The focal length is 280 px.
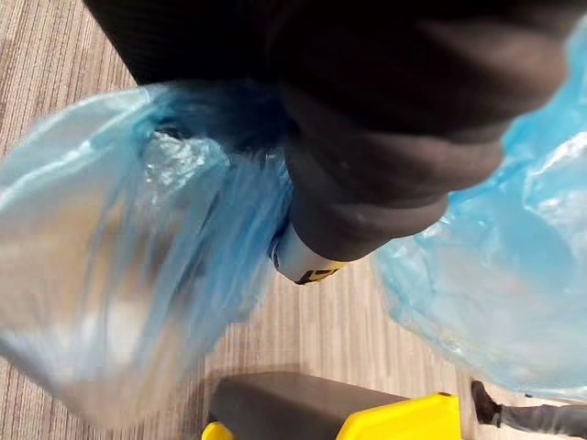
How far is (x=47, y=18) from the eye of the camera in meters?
0.54

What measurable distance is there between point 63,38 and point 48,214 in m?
0.67

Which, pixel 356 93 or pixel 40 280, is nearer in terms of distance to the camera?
pixel 356 93

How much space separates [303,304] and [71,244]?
2.516 ft

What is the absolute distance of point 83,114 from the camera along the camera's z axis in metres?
0.12

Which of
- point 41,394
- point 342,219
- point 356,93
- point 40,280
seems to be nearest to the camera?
point 356,93

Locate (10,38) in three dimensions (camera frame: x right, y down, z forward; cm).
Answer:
(-54.3, -35.7, 49.9)

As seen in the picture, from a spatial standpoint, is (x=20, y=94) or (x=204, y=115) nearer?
(x=204, y=115)

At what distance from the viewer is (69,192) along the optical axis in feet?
0.42

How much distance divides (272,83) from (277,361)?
0.81 m

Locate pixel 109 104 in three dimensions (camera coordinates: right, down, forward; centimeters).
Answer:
(-7.3, -4.7, 10.5)

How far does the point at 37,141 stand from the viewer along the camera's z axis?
0.12m

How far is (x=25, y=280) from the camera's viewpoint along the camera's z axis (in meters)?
0.16

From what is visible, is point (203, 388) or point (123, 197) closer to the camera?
point (123, 197)

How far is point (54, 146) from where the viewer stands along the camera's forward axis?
120 mm

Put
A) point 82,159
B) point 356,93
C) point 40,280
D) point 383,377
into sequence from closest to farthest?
point 356,93, point 82,159, point 40,280, point 383,377

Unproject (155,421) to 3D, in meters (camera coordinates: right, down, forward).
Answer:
(-0.299, 0.398, 0.570)

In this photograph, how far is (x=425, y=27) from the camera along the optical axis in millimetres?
41

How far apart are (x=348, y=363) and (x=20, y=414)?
841mm

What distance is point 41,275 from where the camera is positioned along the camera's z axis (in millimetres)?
159

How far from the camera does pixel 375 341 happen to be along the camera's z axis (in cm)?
108.4

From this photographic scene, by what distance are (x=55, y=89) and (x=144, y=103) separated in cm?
65.9
